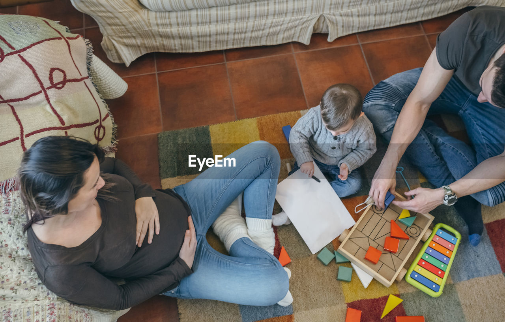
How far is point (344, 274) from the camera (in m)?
1.459
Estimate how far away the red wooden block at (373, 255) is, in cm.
142.1
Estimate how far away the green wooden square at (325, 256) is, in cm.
148.7
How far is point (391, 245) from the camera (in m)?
1.439
